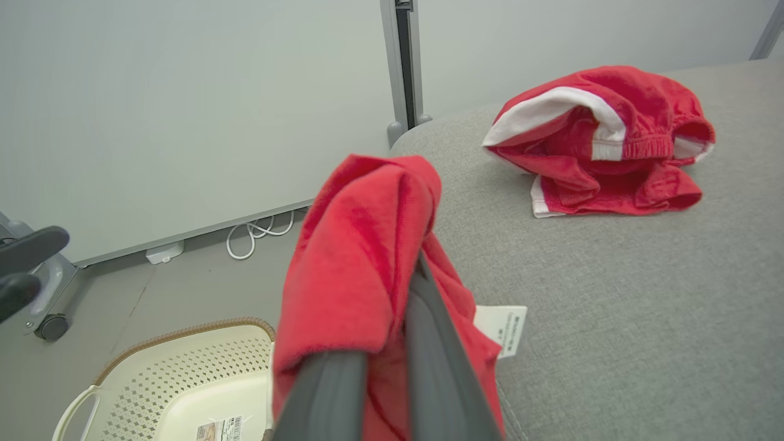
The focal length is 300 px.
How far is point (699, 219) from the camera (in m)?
0.23
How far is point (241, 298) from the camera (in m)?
0.71
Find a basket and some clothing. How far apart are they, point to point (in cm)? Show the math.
Basket: at (184, 389), depth ≈ 52.6 cm
Clothing: at (605, 129), depth ≈ 21.4 cm
Difference across the image ≈ 64.9 cm
Depth difference = 52.6 - 21.4 = 31.2 cm
Total distance = √(difference across the image² + depth difference²) = √(64.9² + 31.2²) = 72.0 cm
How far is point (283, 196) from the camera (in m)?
0.80
